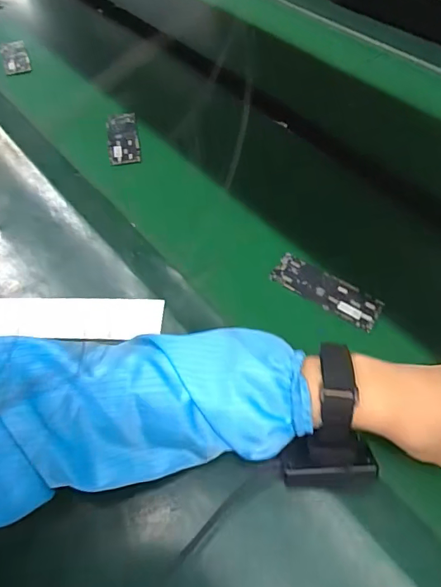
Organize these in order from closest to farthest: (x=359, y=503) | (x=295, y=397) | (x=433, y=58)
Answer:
(x=295, y=397) → (x=359, y=503) → (x=433, y=58)

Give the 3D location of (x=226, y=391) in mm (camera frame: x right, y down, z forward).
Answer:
(4, 70, 321)

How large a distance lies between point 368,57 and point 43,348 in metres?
0.84

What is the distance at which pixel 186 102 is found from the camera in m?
0.84

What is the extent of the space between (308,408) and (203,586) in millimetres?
150

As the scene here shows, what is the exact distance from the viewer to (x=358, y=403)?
1.032 ft

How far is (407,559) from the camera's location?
344 mm

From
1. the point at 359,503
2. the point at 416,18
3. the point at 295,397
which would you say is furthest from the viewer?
the point at 416,18

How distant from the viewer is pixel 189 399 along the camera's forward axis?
0.32 meters

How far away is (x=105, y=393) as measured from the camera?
0.32 m

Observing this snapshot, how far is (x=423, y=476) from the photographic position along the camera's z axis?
1.222ft

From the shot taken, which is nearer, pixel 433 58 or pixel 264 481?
pixel 264 481

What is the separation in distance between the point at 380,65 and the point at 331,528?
0.82 metres

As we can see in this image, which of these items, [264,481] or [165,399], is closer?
[165,399]

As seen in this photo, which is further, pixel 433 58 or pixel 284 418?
pixel 433 58

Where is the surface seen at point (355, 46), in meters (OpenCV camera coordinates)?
(0.279, -0.511, 0.828)

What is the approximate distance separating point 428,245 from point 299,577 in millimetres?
475

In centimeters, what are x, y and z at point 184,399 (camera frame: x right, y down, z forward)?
(-2.6, 7.5, 32.1)

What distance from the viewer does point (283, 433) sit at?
1.073 feet

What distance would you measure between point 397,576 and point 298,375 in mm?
163

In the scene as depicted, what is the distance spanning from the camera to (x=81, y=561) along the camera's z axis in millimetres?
349

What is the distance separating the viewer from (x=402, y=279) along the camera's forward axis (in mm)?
638

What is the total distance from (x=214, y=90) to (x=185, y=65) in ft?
0.25
